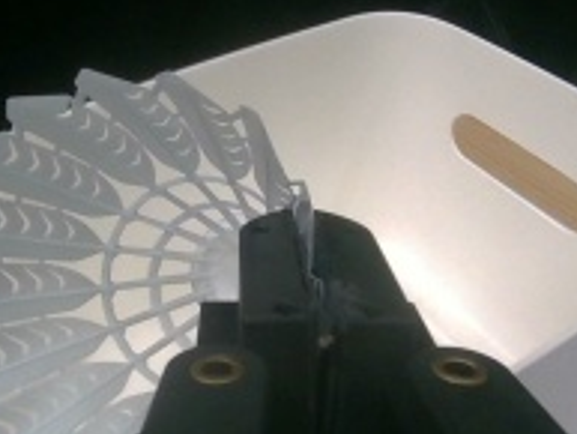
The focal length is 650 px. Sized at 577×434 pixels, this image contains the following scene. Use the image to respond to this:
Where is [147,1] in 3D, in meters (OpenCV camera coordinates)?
(-0.253, -0.385, 1.153)

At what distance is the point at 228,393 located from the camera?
0.069m

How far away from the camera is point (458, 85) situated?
1.044 ft

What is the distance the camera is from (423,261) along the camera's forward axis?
372 millimetres

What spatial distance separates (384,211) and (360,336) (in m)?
0.303

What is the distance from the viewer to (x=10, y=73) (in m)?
1.088

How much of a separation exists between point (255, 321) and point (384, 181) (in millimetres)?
297

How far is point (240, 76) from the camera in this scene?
30.1 cm

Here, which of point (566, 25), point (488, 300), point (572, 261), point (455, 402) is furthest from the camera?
point (566, 25)

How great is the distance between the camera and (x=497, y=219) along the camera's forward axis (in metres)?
0.326

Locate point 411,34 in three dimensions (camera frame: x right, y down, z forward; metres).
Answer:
(0.059, -0.088, 0.323)

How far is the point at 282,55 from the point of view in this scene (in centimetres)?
30.7

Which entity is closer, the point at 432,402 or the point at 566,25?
the point at 432,402

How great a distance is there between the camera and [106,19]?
3.704 feet

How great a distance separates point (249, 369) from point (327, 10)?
1.399 m

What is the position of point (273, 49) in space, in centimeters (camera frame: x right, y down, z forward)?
(-0.8, -7.7, 30.2)

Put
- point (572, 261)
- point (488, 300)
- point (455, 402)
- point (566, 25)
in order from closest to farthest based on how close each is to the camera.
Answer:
1. point (455, 402)
2. point (572, 261)
3. point (488, 300)
4. point (566, 25)

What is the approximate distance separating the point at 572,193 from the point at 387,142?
0.621 feet

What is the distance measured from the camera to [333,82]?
0.334 m

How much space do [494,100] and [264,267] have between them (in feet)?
0.779

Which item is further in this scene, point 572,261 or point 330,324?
point 572,261

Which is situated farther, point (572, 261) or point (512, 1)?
point (512, 1)

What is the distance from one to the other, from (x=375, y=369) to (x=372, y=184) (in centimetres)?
29.8
